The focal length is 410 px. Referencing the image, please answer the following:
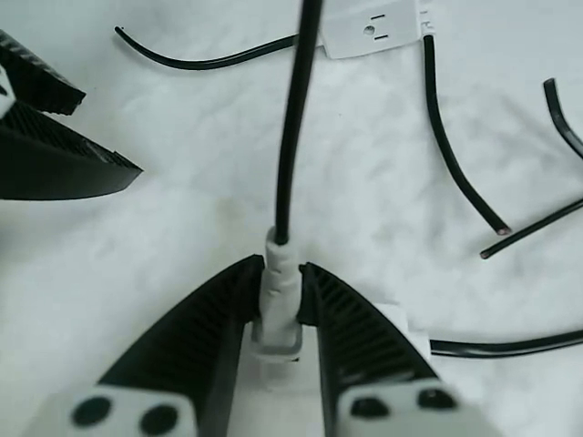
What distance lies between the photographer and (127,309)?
16.8cm

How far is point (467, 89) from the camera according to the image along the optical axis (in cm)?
20.8

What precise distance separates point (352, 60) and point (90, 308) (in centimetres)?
17.8

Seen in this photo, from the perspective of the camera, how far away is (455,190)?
180 millimetres

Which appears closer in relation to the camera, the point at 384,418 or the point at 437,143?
the point at 384,418

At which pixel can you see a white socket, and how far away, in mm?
(373, 27), 220 mm

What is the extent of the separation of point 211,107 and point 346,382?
0.562ft

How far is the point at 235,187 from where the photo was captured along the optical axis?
0.192 meters

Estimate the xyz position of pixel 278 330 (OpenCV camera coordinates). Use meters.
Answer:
(-0.002, 0.035, 0.122)

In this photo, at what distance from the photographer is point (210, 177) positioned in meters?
0.196

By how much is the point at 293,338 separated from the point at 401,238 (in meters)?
0.072

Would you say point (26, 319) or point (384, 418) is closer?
point (384, 418)

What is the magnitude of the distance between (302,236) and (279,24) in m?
0.145

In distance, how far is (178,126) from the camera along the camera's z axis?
0.704 ft

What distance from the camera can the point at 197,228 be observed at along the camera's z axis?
18.3 cm

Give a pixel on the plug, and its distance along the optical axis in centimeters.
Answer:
(278, 319), 12.1 centimeters

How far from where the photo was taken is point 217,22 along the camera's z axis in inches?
10.15

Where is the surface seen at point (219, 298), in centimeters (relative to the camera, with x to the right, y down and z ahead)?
(-1.8, 2.3, 11.1)

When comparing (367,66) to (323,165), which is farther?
(367,66)
